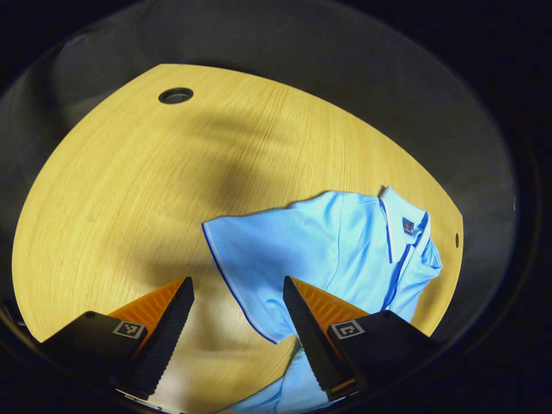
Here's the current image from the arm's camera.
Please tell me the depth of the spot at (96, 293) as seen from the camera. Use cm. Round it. 10 cm
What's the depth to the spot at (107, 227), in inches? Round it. 5 in
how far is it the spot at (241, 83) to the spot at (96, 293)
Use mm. 425 mm
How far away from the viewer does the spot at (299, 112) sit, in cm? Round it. 26 cm
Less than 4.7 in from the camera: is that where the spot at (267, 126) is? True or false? false
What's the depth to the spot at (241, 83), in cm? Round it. 27 cm
